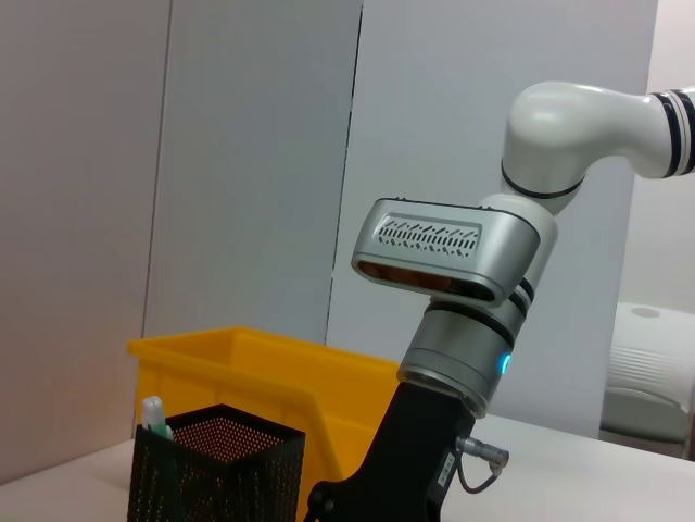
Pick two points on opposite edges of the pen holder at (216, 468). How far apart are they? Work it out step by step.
Actual span ≈ 9.7 cm
Edge pixels: (133, 463), (302, 463)
Apparent span = 302 − 133 = 169 px
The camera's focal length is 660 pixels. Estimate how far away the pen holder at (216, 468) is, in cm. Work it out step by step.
Depth = focal length × actual span / apparent span = 660 × 9.7 / 169 = 37.9 cm
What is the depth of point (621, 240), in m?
0.861
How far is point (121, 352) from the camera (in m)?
0.628
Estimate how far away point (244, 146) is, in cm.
76.2
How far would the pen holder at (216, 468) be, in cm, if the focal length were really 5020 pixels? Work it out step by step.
Depth = focal length × actual span / apparent span = 5020 × 9.7 / 169 = 288.1 cm
